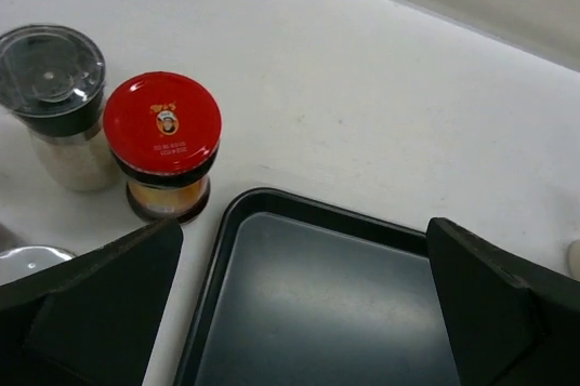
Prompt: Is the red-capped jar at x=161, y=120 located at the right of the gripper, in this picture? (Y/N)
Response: N

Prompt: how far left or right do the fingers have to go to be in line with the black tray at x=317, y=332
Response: 6 mm to the right, roughly.

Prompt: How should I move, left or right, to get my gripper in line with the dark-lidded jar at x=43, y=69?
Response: Left, as far as I can tell.

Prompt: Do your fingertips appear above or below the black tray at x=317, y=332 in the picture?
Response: In the picture, the fingertips are above the black tray at x=317, y=332.

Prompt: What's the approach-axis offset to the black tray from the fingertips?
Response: I'd say 46 mm.

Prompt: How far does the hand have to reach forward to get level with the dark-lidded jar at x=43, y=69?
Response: I'd say 117 mm.

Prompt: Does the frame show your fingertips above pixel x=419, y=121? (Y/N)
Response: N.

